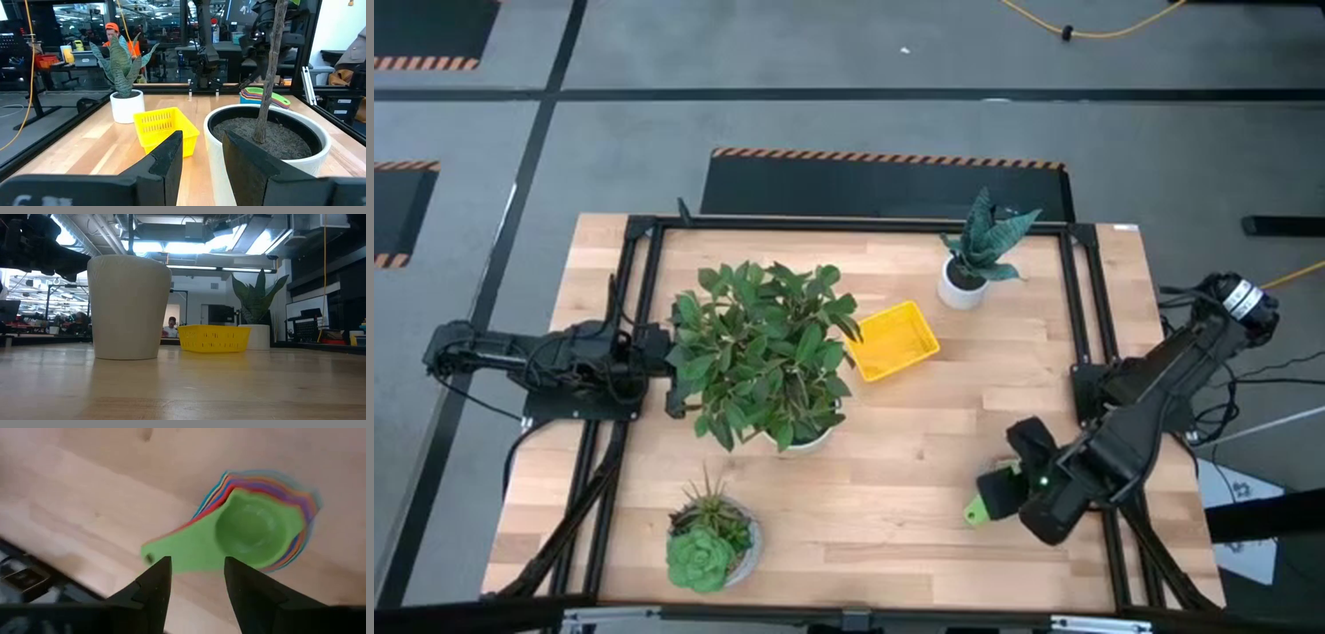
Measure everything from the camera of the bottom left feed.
Query: How far off are the gripper fingertips from the measuring cups at 257,525? Use cm. Return JSON.
Result: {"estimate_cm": 6.0}
